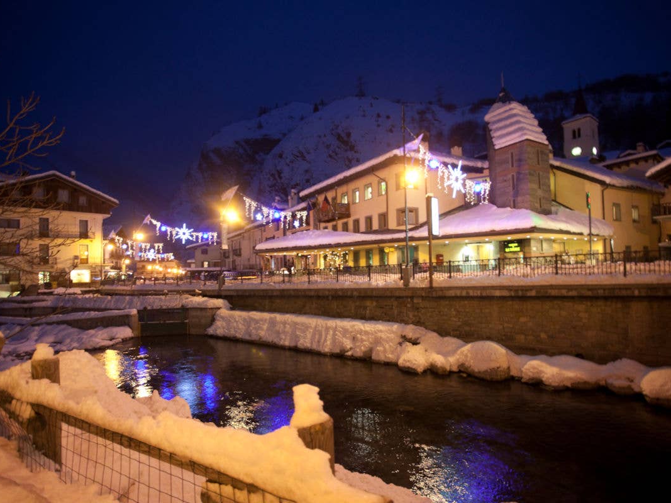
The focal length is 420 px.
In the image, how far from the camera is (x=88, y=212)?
4887 centimetres

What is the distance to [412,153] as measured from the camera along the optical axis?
30126 mm

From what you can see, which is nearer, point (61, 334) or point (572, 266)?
point (572, 266)

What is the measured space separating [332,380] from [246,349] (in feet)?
29.8

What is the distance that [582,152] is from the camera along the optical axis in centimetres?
7202

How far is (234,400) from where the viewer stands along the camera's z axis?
15.2 metres

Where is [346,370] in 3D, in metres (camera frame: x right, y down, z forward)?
(0.49, 5.35, 19.00)

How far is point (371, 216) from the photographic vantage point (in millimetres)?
37005

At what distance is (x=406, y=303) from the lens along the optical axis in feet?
70.7

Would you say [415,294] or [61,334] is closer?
[415,294]

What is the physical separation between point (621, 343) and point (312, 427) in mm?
16349

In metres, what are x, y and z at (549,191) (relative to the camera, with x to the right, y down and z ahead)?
(15.40, -4.32, 30.34)

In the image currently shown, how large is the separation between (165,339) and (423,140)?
82.8ft

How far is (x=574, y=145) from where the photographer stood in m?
72.6

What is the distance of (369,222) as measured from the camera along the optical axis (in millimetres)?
37413

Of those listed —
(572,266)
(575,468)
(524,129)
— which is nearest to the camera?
(575,468)

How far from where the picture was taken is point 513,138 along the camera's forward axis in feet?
99.7

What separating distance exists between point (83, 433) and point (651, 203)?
45.4 meters

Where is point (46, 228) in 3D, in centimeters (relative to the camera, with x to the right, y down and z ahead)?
(-3076, -244, 4529)

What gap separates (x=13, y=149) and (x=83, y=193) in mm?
48580

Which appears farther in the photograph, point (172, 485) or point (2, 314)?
point (2, 314)

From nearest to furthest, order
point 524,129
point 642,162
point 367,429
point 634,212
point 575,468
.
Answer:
point 575,468 → point 367,429 → point 524,129 → point 634,212 → point 642,162

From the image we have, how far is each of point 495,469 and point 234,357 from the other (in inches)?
634
